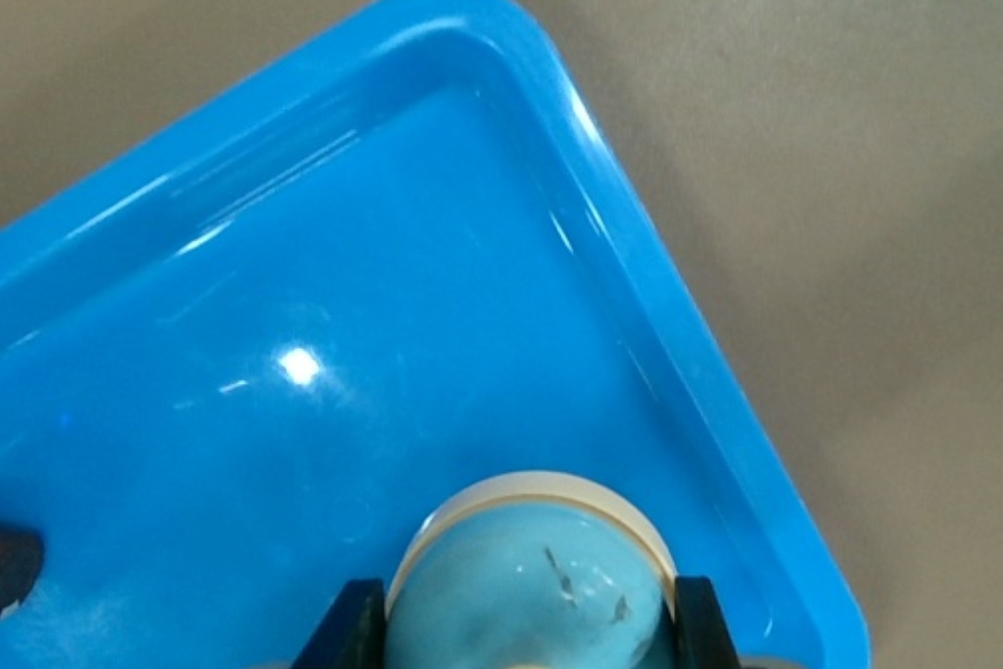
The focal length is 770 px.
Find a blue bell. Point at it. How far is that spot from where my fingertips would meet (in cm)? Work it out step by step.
Where the fingertips would meet: at (527, 612), depth ~ 16.4 cm
Blue bell: at (528, 650), depth ~ 12.6 cm
Forward = object depth - fingertip depth = 12.6 - 16.4 = -3.8 cm
Right of the fingertips ~ 0.3 cm
Down from the fingertips ~ -0.7 cm
Total distance = sqrt(forward**2 + right**2 + down**2) = sqrt((-3.8)**2 + 0.3**2 + (-0.7)**2) = 3.9 cm
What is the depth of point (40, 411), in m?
0.26
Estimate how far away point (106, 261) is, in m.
0.24
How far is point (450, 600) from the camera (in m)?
0.13
